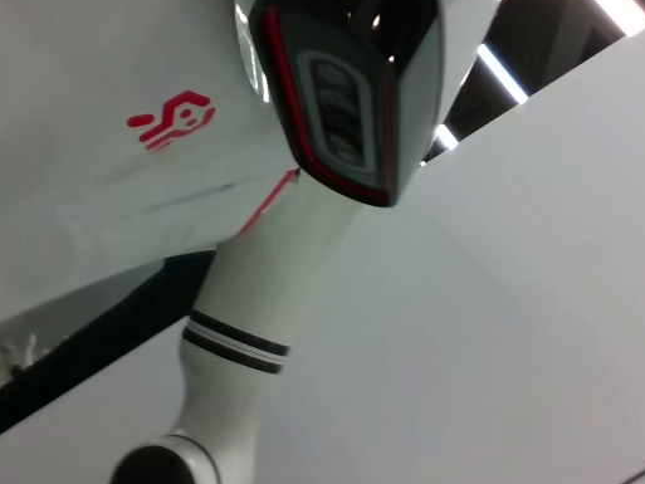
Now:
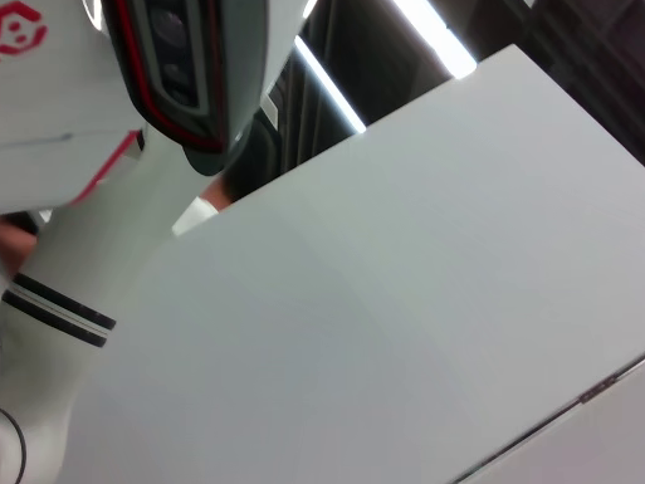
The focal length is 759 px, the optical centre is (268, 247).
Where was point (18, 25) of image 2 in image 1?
[189, 112]
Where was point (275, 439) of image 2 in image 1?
[438, 435]
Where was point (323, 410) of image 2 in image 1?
[488, 405]
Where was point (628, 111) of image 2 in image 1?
out of view
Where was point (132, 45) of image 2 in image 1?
[298, 115]
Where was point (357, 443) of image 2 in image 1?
[526, 440]
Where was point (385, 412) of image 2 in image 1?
[555, 408]
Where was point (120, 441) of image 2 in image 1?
[282, 435]
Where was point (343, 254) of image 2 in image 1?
[503, 240]
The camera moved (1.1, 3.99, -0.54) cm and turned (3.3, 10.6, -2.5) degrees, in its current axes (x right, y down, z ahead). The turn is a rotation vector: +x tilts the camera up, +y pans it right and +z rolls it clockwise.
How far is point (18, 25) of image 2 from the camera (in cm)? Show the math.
Same point in image 1: (189, 112)
Lens distortion: small
With the camera's turn undone = (189, 112) rotated by (-3.3, -10.6, 2.5) degrees = (49, 146)
Shift in y = 146 − 25 = 121 px
Pixels from centre = 146 − 247 = -101 px
Depth = (focal length × move down − pixels from centre × move ahead) / shift = (759 × 3.99 − (-101) × (-0.54)) / 121 = (3028.41 − 54.54) / 121 = 2973.87 / 121 = 24.6 cm
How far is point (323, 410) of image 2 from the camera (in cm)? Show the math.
Same point in image 1: (488, 405)
Lens distortion: small
With the camera's turn undone = (488, 405) rotated by (-3.3, -10.6, 2.5) degrees = (336, 451)
Shift in y = 451 − 410 = 41 px
Pixels from centre = 451 − 247 = 204 px
Depth = (focal length × move down − pixels from centre × move ahead) / shift = (759 × 3.99 − 204 × (-0.54)) / 41 = (3028.41 − (-110.16)) / 41 = 3138.57 / 41 = 76.6 cm
